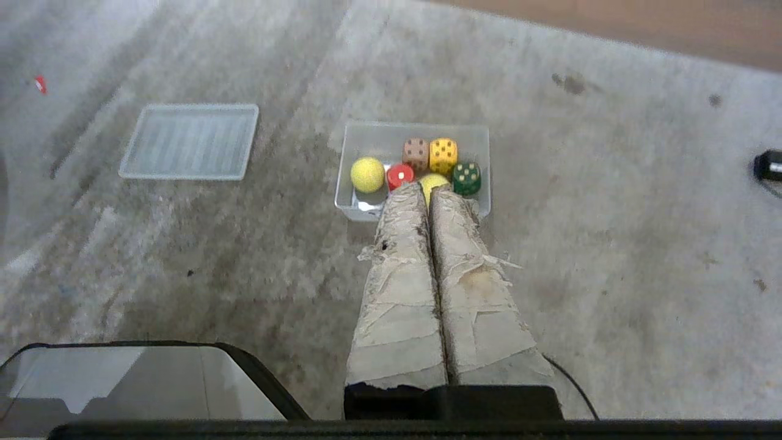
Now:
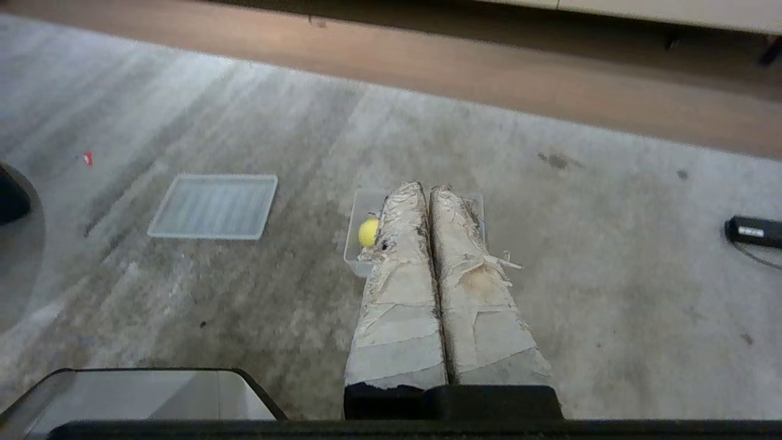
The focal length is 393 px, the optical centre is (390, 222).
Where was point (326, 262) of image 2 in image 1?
[317, 204]
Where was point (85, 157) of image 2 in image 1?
[37, 83]
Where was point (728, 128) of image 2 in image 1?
[777, 41]
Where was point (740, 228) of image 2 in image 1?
[772, 165]
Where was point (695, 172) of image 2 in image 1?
[729, 98]
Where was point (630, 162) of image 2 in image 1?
[657, 85]
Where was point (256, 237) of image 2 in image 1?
[239, 177]
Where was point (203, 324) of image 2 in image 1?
[190, 272]
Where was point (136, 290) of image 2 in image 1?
[115, 237]
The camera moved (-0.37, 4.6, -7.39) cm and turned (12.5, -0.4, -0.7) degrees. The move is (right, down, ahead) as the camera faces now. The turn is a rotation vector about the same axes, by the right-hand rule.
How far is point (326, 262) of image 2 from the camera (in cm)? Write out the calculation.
In image 1: (317, 204)
Lens distortion: small
Corrected for the turn = (317, 204) rotated by (-12.5, 0.4, 0.7) degrees = (319, 290)
Shift in y = 290 - 262 = 28 px
Pixels from centre = 290 - 222 = 68 px
Depth = (focal length * move down - pixels from centre * move ahead) / shift = (393 * 4.6 - 68 * (-7.39)) / 28 = (1807.8 - (-502.52)) / 28 = 2310.32 / 28 = 82.5 cm
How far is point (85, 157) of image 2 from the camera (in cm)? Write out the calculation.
In image 1: (37, 83)
Lens distortion: small
Corrected for the turn = (37, 83) rotated by (-12.5, 0.4, 0.7) degrees = (61, 170)
Shift in x = 61 - 85 = -24 px
Pixels from centre = 61 - 390 = -329 px
Depth = (focal length * move right - pixels from centre * move ahead) / shift = (393 * (-0.37) - (-329) * (-7.39)) / (-24) = (-145.41 - 2431.31) / (-24) = -2576.72 / (-24) = 107.4 cm
